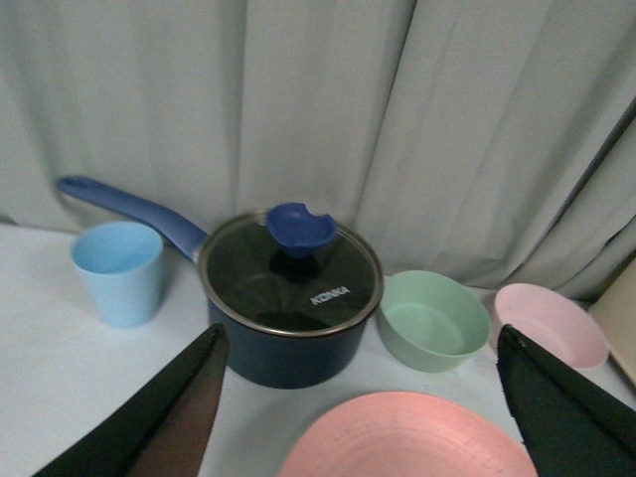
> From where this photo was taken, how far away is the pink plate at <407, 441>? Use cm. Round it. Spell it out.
thirty-three centimetres
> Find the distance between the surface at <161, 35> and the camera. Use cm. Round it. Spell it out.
thirty-one centimetres
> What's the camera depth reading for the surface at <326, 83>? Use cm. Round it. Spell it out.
thirty-two centimetres
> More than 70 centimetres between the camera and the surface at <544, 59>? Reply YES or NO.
NO
